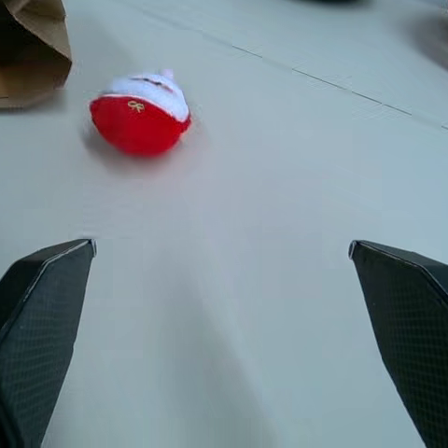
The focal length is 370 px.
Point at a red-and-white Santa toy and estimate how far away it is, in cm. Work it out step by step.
Position in the image: (141, 116)
Endpoints: (96, 126), (187, 105)
Size in the image = sqrt((187 - 96)**2 + (126 - 105)**2) = 93 px
True size ~ 5.2 cm
Depth = focal length * true size / size in the image = 370 * 5.2 / 93 = 20.7 cm
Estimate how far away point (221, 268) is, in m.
0.17
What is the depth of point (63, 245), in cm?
9.3
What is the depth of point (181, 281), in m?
0.17
